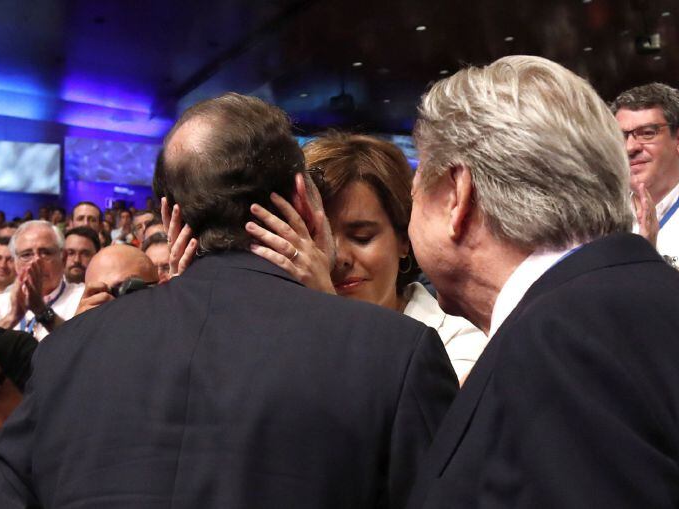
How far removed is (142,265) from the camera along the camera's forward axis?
248 centimetres

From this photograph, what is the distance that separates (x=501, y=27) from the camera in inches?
364

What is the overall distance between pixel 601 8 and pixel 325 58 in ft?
11.2

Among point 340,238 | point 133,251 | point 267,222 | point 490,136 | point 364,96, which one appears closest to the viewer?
point 490,136

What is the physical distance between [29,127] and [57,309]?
38.4 ft

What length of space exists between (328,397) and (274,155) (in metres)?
0.40

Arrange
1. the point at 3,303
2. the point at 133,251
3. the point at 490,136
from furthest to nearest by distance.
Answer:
1. the point at 3,303
2. the point at 133,251
3. the point at 490,136

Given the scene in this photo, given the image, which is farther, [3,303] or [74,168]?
[74,168]

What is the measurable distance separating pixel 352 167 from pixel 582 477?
1.22 m

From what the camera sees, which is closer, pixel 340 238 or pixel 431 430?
pixel 431 430

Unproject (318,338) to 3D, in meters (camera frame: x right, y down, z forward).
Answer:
(-0.03, 0.11, 1.08)

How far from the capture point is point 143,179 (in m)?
15.5

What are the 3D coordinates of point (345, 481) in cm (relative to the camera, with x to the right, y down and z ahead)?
(1, 30, 104)

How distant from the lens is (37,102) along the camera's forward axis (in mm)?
13016

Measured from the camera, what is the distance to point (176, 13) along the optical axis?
27.0ft

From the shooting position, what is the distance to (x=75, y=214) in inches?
225

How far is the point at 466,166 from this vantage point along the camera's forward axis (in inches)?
41.3

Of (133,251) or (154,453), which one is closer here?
(154,453)

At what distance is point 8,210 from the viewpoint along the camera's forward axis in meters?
14.7

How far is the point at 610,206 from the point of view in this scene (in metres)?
0.98

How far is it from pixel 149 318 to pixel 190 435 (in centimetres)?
19

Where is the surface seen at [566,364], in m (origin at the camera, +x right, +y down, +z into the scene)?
(0.22, 0.11, 0.78)

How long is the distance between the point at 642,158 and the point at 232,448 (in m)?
2.31
